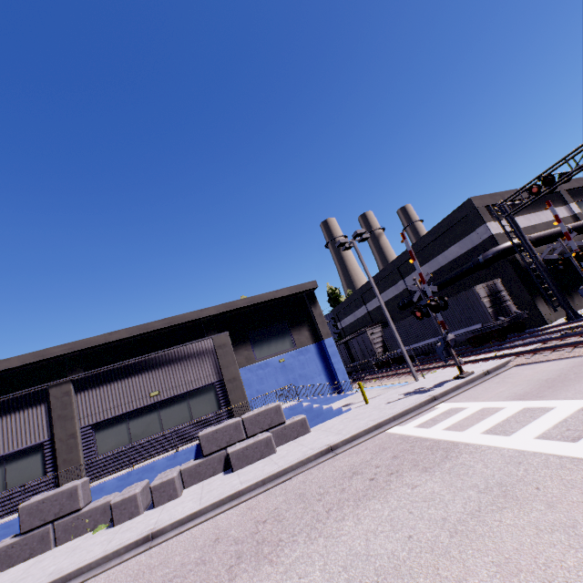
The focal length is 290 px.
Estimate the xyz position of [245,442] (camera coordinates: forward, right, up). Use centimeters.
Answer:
(1269, -200, -656)

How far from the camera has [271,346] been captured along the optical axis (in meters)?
26.4

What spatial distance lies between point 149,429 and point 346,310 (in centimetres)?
3515

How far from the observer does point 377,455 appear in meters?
8.64

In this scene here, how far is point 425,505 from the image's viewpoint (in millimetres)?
5348

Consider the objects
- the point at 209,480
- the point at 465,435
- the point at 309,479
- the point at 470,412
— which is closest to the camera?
the point at 465,435

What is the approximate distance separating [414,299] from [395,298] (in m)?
19.9

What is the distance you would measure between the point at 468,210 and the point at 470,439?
70.7ft

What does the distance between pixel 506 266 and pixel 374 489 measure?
22.0 meters

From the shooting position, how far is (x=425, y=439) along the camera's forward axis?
8.51m

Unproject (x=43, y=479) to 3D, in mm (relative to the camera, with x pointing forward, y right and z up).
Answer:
(12023, -10239, -7759)

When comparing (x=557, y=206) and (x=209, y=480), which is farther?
(x=557, y=206)

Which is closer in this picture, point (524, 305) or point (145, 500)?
point (145, 500)

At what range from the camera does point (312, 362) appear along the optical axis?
87.8ft

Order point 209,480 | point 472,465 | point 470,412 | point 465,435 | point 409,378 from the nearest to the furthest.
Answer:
point 472,465, point 465,435, point 470,412, point 209,480, point 409,378

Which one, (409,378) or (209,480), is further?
(409,378)

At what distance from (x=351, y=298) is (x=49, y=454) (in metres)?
36.6

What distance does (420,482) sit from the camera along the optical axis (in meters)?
6.22

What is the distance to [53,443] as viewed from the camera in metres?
13.7

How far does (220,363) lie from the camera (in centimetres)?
1664

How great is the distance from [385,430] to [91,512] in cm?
1163

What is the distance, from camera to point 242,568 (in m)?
5.49

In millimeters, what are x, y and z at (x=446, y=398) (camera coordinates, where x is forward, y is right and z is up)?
(11883, 6331, -4363)
